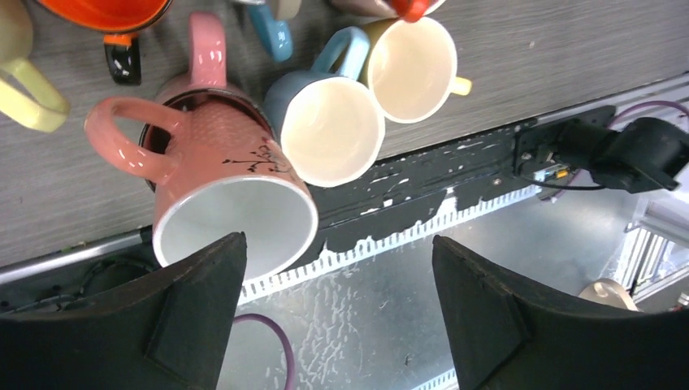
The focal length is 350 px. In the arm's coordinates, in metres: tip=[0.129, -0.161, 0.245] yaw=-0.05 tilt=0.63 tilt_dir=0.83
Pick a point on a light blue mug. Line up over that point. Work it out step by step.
Light blue mug: at (323, 113)
Going straight down, the gripper lands at: (309, 206)
Error right in the picture ≈ 0.053 m
Error up in the picture ≈ 0.027 m
Picture right, in the arm's axes = (cos(yaw), sin(yaw)) = (cos(-0.05), sin(-0.05)) = (0.999, -0.050)
Picture up, in the arm's axes = (-sin(yaw), cos(yaw)) = (0.050, 0.999)
Move = error right × picture right + error up × picture up = 0.053 × (0.999, -0.050) + 0.027 × (0.050, 0.999) = (0.054, 0.024) m
Target = tip + move = (0.129, -0.161) + (0.054, 0.024) = (0.183, -0.137) m
Distance to move = √(0.054² + 0.024²) = 0.059 m
Lined up to begin with (within 0.02 m)? 0.059 ≥ 0.02, so no
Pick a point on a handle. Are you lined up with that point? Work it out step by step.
Handle: at (348, 42)
Going straight down, the gripper lands at: (309, 206)
Error right in the picture ≈ 0.073 m
Error up in the picture ≈ 0.079 m
Picture right, in the arm's axes = (cos(yaw), sin(yaw)) = (cos(-0.05), sin(-0.05)) = (0.999, -0.050)
Picture up, in the arm's axes = (-sin(yaw), cos(yaw)) = (0.050, 0.999)
Move = error right × picture right + error up × picture up = 0.073 × (0.999, -0.050) + 0.079 × (0.050, 0.999) = (0.077, 0.075) m
Target = tip + move = (0.129, -0.161) + (0.077, 0.075) = (0.206, -0.086) m
Distance to move = √(0.077² + 0.075²) = 0.107 m
Lined up (within 0.02 m)? 0.107 ≥ 0.02, so no
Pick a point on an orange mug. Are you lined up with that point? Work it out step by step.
Orange mug: at (118, 18)
Going straight down, the gripper lands at: (309, 206)
Error right in the picture ≈ -0.078 m
Error up in the picture ≈ 0.092 m
Picture right, in the arm's axes = (cos(yaw), sin(yaw)) = (cos(-0.05), sin(-0.05)) = (0.999, -0.050)
Picture up, in the arm's axes = (-sin(yaw), cos(yaw)) = (0.050, 0.999)
Move = error right × picture right + error up × picture up = -0.078 × (0.999, -0.050) + 0.092 × (0.050, 0.999) = (-0.073, 0.096) m
Target = tip + move = (0.129, -0.161) + (-0.073, 0.096) = (0.056, -0.065) m
Distance to move = √((-0.073)² + 0.096²) = 0.121 m
Lined up (within 0.02 m)? 0.121 ≥ 0.02, so no
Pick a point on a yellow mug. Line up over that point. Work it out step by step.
Yellow mug: at (39, 114)
Going straight down, the gripper lands at: (309, 206)
Error right in the picture ≈ -0.126 m
Error up in the picture ≈ 0.042 m
Picture right, in the arm's axes = (cos(yaw), sin(yaw)) = (cos(-0.05), sin(-0.05)) = (0.999, -0.050)
Picture up, in the arm's axes = (-sin(yaw), cos(yaw)) = (0.050, 0.999)
Move = error right × picture right + error up × picture up = -0.126 × (0.999, -0.050) + 0.042 × (0.050, 0.999) = (-0.124, 0.048) m
Target = tip + move = (0.129, -0.161) + (-0.124, 0.048) = (0.005, -0.113) m
Distance to move = √((-0.124)² + 0.048²) = 0.133 m
Lined up to begin with (within 0.02 m)? 0.133 ≥ 0.02, so no
